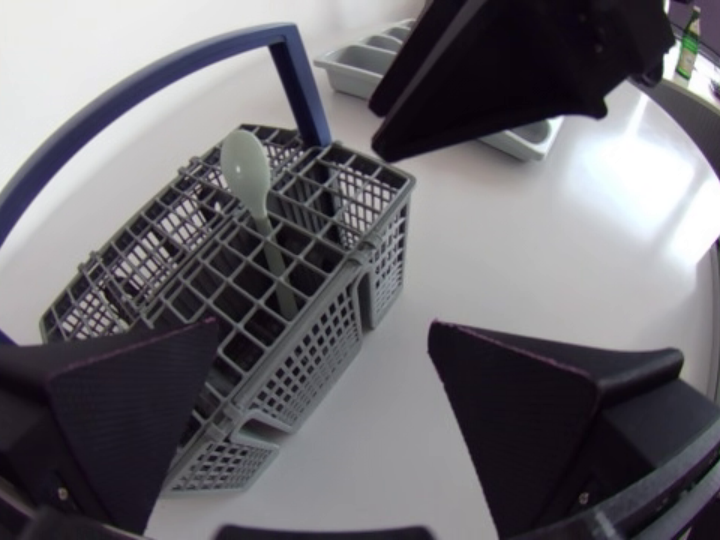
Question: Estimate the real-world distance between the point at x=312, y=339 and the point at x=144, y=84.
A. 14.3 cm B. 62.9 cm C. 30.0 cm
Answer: A.

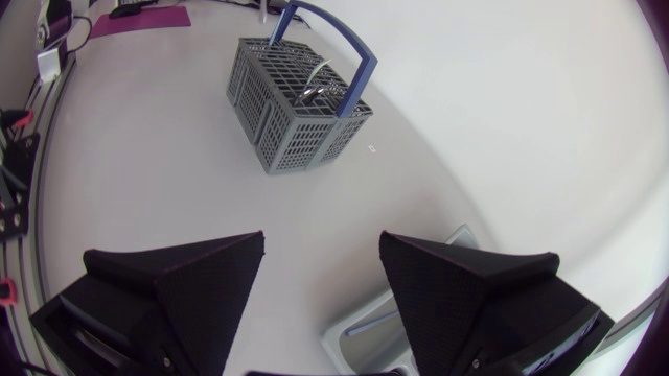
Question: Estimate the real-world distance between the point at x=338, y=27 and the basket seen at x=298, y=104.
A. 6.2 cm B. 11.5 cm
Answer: B.

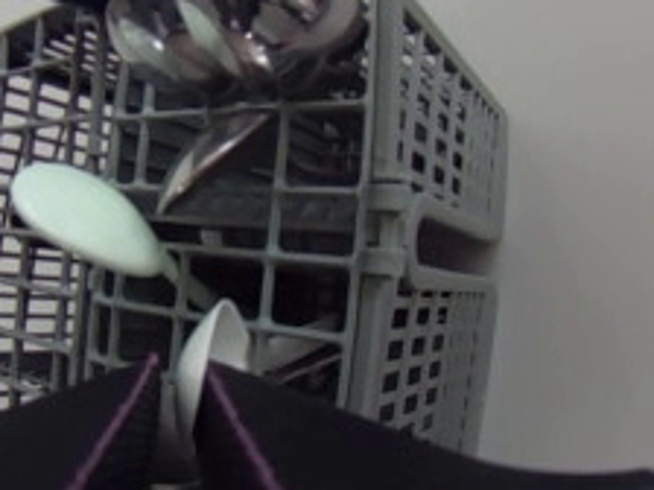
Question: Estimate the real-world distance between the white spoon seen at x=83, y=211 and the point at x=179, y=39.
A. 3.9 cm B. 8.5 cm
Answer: A.

